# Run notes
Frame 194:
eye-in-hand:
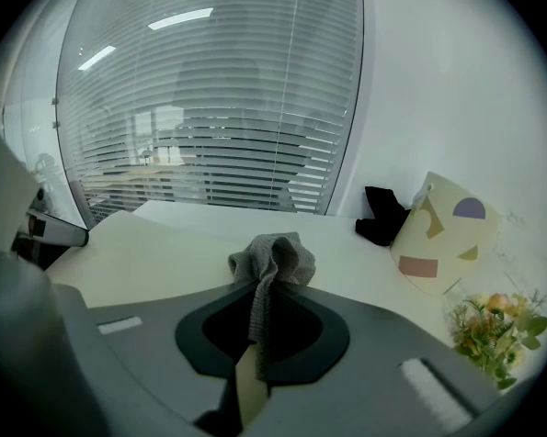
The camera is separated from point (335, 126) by 27.0 cm.
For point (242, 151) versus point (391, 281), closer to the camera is point (391, 281).
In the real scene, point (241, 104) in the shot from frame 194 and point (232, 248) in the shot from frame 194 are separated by 29.6 cm, point to point.
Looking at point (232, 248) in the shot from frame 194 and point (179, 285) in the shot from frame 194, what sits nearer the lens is point (179, 285) in the shot from frame 194.
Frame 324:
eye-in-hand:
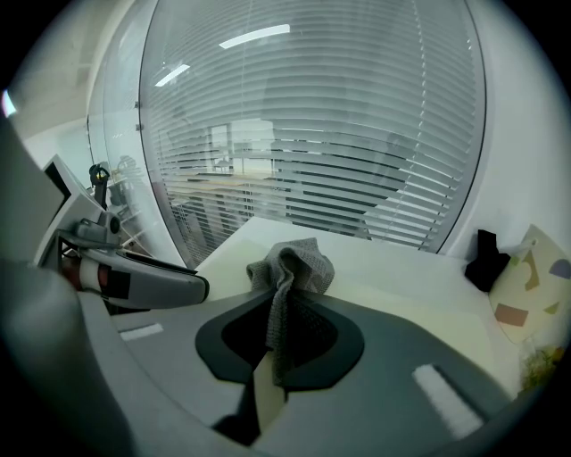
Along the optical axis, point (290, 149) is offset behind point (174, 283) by 19.0 cm.
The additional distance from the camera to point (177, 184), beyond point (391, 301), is 30.7 cm.
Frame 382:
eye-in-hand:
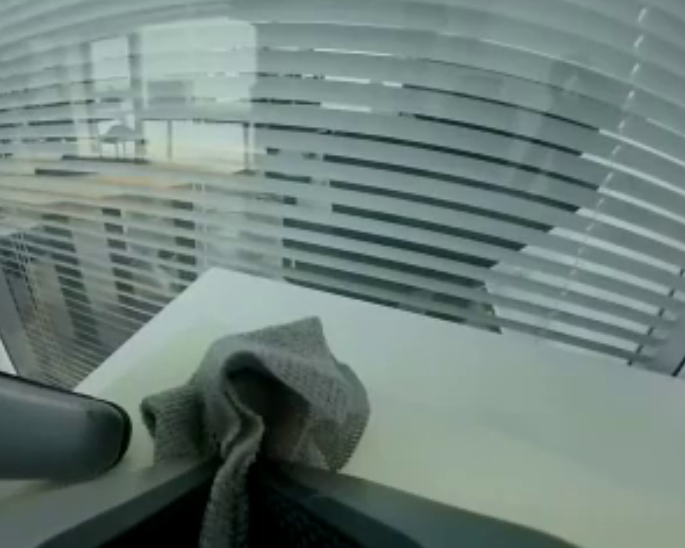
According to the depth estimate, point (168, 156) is 33.2 cm from the camera.
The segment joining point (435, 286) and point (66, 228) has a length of 49.8 cm.
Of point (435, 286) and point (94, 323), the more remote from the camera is point (94, 323).
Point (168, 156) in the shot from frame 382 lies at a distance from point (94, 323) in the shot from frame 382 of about 36.3 cm.
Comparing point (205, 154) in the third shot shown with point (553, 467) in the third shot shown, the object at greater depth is point (205, 154) in the third shot shown.
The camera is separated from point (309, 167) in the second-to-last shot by 27.8 cm.
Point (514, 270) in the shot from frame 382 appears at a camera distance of 33.4 cm.
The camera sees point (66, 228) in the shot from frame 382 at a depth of 40.6 cm.
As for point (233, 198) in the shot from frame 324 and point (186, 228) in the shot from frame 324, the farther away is point (186, 228) in the shot from frame 324.
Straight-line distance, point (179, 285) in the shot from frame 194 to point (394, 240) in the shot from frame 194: 41.2 cm.
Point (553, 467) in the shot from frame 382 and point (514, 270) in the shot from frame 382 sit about 18.3 cm from each other.
